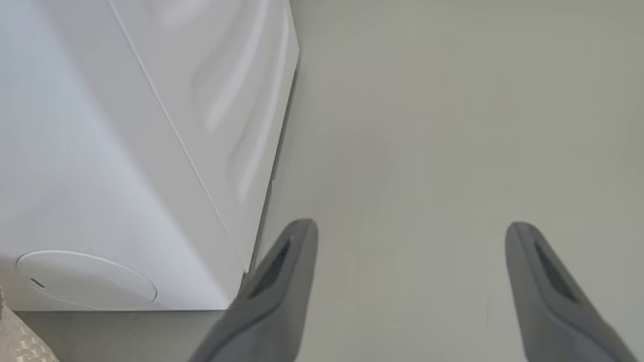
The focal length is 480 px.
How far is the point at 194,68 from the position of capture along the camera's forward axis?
1.197 feet

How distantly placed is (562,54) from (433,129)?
0.237 metres

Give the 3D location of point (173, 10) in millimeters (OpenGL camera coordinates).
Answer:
(-99, 116, -333)

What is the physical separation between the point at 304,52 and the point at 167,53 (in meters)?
0.397

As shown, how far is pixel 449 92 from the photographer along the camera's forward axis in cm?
60.4

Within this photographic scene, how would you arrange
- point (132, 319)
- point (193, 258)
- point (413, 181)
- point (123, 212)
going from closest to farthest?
point (123, 212)
point (193, 258)
point (132, 319)
point (413, 181)

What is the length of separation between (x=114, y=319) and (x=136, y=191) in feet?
0.705

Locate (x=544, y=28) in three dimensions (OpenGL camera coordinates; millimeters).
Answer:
(334, 229, -663)

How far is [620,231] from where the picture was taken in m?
0.434

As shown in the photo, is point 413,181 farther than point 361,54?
No

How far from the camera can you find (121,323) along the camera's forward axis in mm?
472

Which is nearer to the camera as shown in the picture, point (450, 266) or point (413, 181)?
point (450, 266)

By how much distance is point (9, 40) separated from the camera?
23.2 cm

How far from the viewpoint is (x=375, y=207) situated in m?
0.507

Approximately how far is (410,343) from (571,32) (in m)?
0.522

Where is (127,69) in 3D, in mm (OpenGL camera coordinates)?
(-109, 64, -286)

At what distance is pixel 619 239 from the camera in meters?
0.429

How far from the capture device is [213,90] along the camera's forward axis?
1.298 feet

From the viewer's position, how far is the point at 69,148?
288mm

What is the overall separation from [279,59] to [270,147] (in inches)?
4.50

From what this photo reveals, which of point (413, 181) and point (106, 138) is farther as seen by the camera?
point (413, 181)

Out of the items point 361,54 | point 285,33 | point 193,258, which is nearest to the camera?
point 193,258

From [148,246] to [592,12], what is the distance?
2.287 feet
